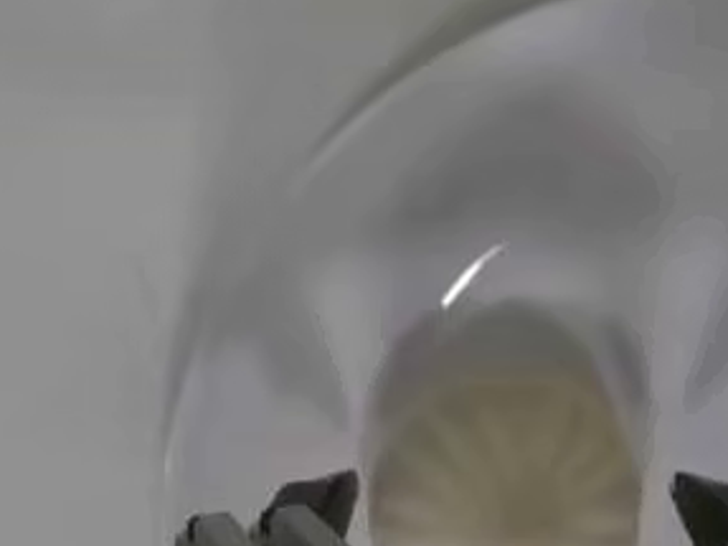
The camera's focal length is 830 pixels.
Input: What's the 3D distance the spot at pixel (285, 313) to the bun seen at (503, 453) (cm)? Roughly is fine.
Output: ~8 cm.
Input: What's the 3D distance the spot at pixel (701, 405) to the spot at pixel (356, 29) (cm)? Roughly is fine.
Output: ~15 cm.
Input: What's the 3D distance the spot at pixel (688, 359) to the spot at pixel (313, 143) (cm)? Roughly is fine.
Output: ~13 cm.
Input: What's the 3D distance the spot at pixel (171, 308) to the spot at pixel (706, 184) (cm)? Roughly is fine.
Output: ~16 cm.
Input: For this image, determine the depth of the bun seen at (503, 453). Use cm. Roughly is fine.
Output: ~25 cm.
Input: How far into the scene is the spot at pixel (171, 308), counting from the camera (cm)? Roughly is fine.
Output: ~25 cm.
